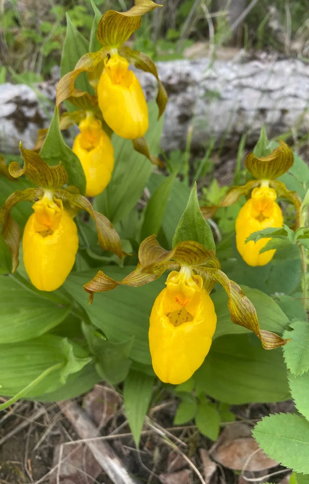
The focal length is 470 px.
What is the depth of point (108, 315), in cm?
22.6
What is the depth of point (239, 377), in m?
0.23
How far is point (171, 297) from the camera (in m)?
0.19
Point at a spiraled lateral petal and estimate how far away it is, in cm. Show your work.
Position in the image: (127, 281)
Endpoints: (84, 288), (177, 267)
Size in pixels = √((177 − 84)² + (288 − 267)²) = 95 px
Real size ≈ 3.8 cm
Distance = focal length × real size / size in pixels = 470 × 3.8 / 95 = 18.8 cm
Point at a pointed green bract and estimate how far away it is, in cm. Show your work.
Position in the image: (63, 155)
Endpoints: (55, 107), (83, 193)
Size in pixels = √((83 − 55)² + (193 − 107)²) = 90 px
Real size ≈ 4.0 cm
Distance = focal length × real size / size in pixels = 470 × 4.0 / 90 = 20.9 cm
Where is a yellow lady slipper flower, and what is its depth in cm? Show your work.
Position in the image: (184, 306)
Endpoints: (139, 250), (267, 348)
Size in pixels = √((267 − 139)² + (348 − 250)²) = 161 px
Real size ≈ 6.3 cm
Distance = focal length × real size / size in pixels = 470 × 6.3 / 161 = 18.4 cm
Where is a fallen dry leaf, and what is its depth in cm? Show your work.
Position in the image: (239, 450)
Endpoints: (218, 438), (274, 466)
Size in pixels = √((274 − 218)² + (466 − 438)²) = 63 px
Real size ≈ 3.3 cm
Distance = focal length × real size / size in pixels = 470 × 3.3 / 63 = 24.6 cm
